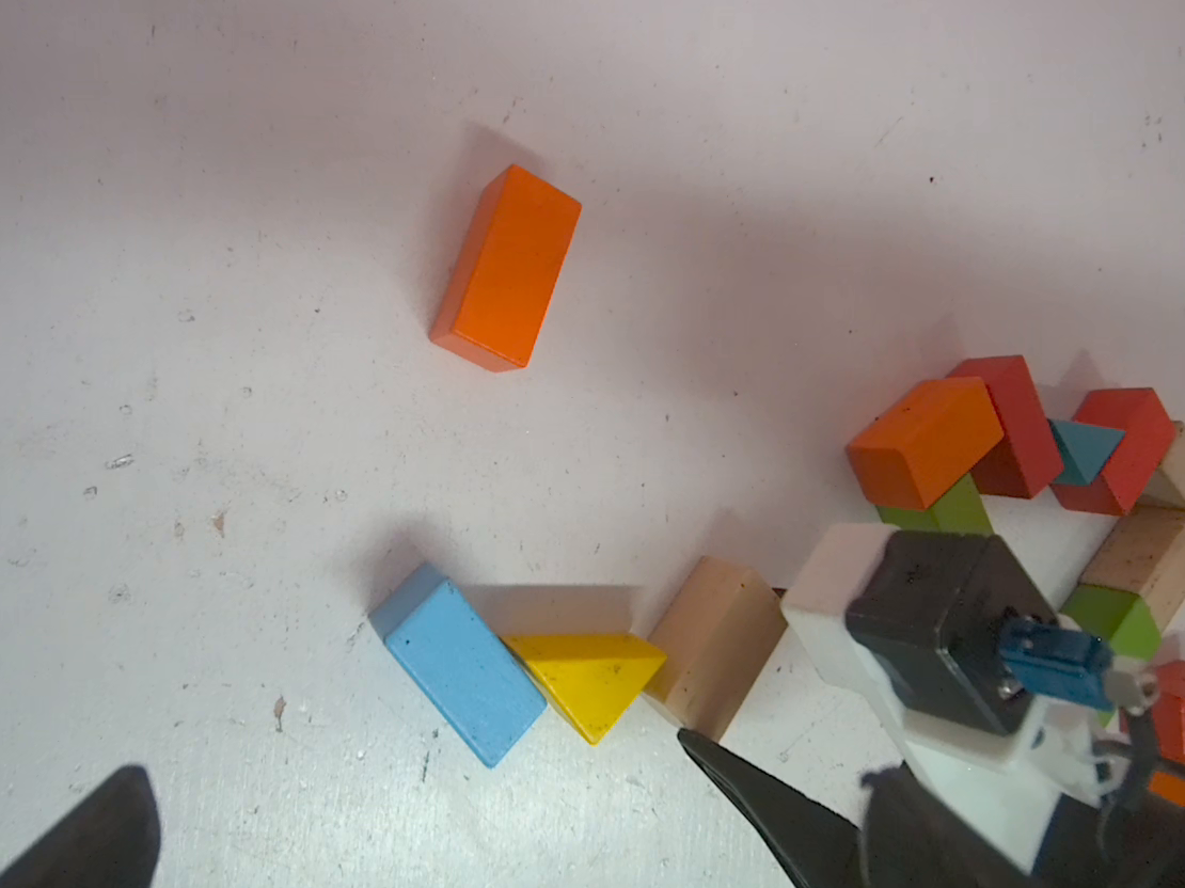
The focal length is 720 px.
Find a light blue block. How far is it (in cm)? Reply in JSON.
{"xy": [448, 651], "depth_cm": 23.2}
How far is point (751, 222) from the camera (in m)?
0.310
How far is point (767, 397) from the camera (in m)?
0.310
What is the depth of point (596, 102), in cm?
28.5
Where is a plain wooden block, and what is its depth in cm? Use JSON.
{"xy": [720, 630], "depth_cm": 26.7}
